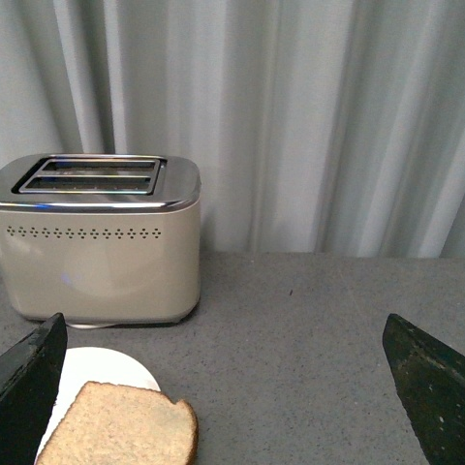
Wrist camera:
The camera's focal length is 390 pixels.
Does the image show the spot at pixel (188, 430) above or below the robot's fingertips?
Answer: below
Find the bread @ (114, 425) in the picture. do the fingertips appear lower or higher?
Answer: higher
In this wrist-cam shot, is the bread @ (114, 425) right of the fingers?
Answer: no
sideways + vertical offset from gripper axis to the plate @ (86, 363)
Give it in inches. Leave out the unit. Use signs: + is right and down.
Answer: [-4.8, 10.8]
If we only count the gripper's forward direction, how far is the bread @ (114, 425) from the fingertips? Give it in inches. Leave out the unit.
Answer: 5.8
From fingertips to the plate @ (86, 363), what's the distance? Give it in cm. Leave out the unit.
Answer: 37.8
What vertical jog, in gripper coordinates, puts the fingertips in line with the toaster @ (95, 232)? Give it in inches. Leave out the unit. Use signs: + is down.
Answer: 5.3
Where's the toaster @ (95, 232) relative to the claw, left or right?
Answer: left
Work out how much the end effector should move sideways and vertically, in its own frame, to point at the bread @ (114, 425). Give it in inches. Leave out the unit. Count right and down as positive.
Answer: [-2.9, 10.4]
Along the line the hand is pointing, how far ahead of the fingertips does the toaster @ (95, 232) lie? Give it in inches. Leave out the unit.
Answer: 11.3
